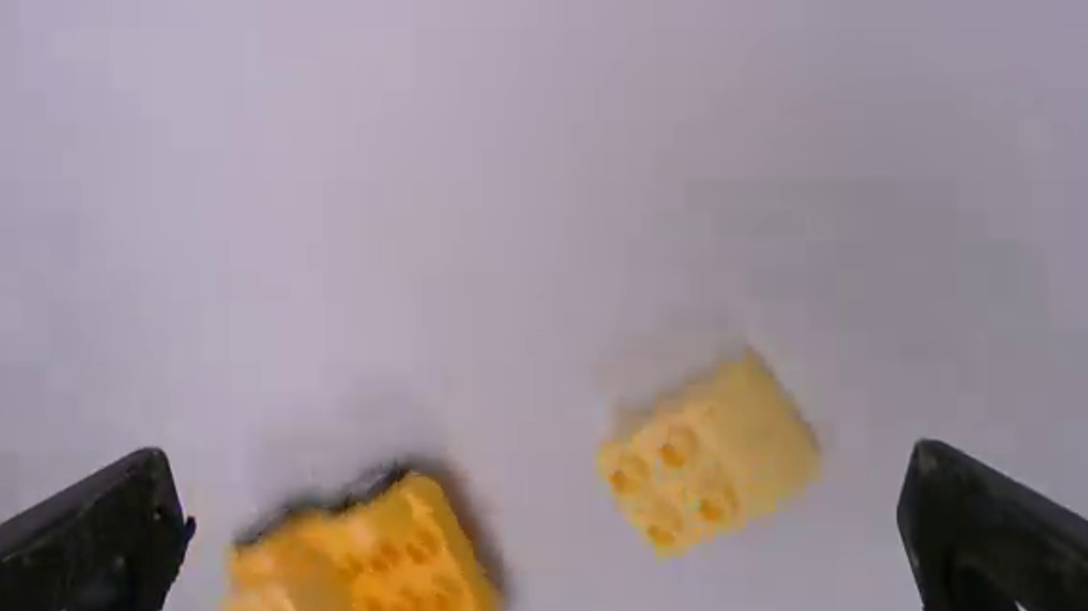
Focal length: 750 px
> Jaw opening for the curved yellow plastic block seen at 708,464 in inches?
Just about 1.3 inches.
> Let me know the depth of the curved yellow plastic block seen at 708,464. Report lengths in inches.
It's about 7.2 inches away.
> How long does the curved yellow plastic block seen at 708,464 measure from end to end in inches?
2.0 inches, roughly.
